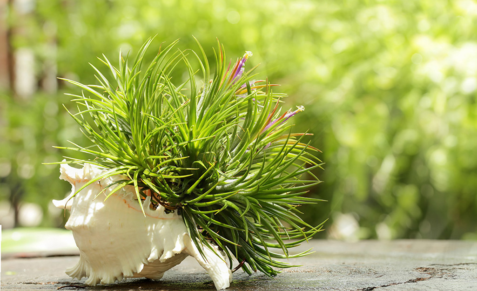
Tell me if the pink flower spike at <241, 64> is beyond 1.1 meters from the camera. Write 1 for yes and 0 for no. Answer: 0
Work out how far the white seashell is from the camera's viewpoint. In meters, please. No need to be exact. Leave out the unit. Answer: 0.45
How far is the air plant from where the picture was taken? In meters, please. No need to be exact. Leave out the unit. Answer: 0.45
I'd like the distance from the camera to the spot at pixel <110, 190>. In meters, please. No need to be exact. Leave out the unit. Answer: 0.45
